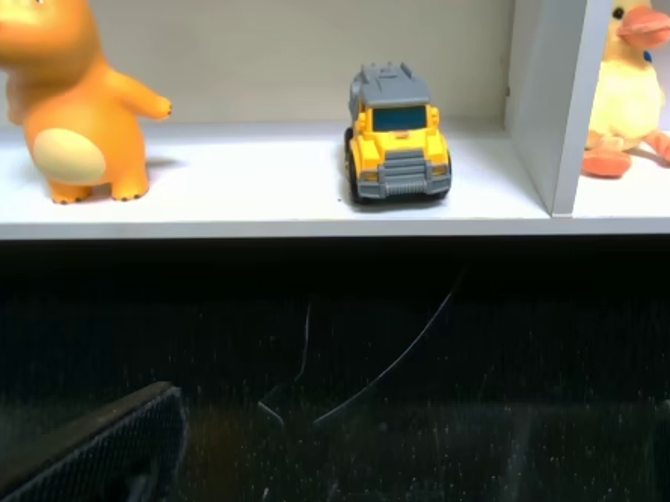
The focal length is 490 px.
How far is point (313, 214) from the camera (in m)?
0.302
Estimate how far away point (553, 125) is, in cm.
28.6
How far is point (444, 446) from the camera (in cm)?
26.8
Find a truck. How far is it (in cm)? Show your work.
Location: (399, 133)
Edges: (393, 63), (400, 196)
Size in the image = sqrt((400 - 393)^2 + (196 - 63)^2) = 133 px
Real size: about 8.5 cm
Distance from the camera = focal length * real size / size in the image = 490 * 8.5 / 133 = 31.3 cm
